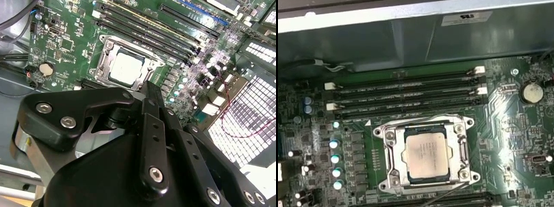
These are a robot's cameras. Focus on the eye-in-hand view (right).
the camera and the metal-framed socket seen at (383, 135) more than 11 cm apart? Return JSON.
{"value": true}

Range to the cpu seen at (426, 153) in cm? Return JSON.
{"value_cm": 26.9}

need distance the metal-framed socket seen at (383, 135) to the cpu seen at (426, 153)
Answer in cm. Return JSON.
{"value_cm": 4.6}

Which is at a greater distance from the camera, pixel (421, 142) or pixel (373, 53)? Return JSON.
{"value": "pixel (421, 142)"}

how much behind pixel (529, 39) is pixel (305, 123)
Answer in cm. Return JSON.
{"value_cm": 3.9}

